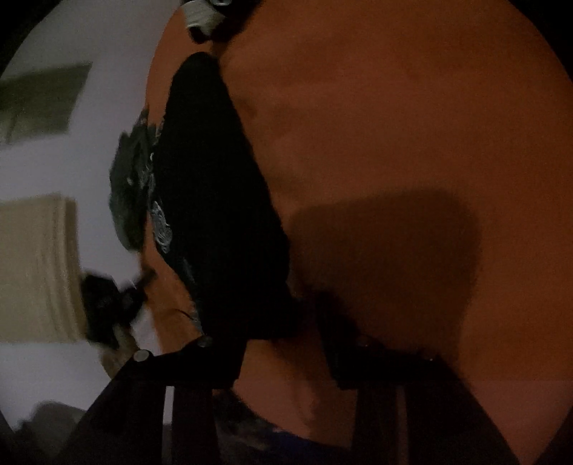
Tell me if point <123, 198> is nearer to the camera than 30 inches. yes
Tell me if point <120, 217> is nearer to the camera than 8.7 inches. no
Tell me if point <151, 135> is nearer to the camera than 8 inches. no
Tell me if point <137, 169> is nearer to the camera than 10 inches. no
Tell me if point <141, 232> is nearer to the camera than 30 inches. yes
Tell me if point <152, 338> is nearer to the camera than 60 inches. yes
